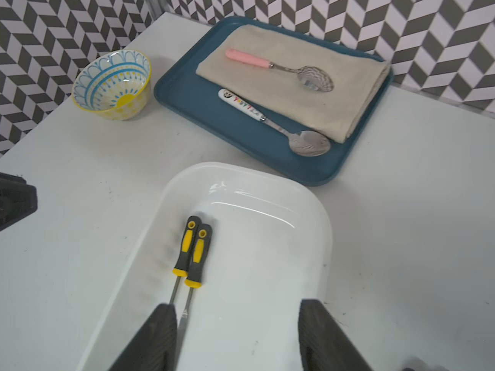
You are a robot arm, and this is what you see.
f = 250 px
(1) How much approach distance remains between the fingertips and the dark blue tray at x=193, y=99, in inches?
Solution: 13.5 in
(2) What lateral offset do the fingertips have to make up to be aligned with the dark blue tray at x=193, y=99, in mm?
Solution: left 43 mm
